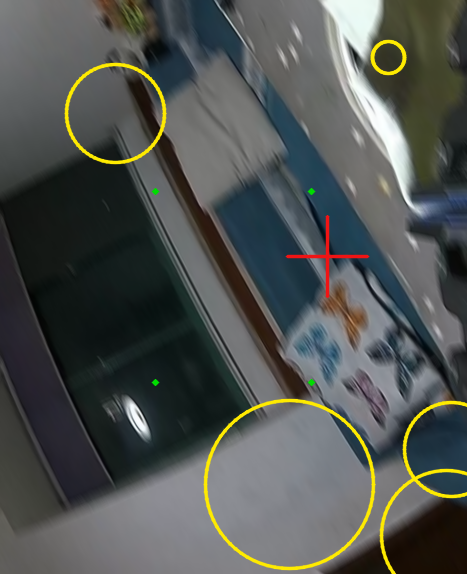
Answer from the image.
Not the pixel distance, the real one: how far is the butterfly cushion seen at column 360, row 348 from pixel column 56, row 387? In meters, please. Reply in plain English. Looks like 2.04 m.
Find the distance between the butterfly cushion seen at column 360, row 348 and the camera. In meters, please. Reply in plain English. 1.72 m, roughly.
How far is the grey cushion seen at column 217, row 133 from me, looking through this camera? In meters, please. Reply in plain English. It's 2.07 m away.
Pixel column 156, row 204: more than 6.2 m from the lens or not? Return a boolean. False
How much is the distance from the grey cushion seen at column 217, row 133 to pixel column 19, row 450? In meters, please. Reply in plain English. It comes to 2.20 m.
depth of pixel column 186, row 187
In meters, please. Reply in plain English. Somewhere near 2.52 m.
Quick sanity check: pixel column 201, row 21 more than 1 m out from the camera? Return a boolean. True
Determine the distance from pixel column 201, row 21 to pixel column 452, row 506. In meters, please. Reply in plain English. It comes to 2.75 m.
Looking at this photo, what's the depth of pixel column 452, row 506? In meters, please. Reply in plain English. Pixel column 452, row 506 sits about 2.04 m away.
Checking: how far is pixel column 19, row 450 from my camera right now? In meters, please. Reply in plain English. Roughly 2.59 m.
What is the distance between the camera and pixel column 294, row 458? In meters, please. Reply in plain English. Its depth is about 2.10 m.
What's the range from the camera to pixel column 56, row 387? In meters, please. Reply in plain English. Pixel column 56, row 387 sits about 2.88 m away.
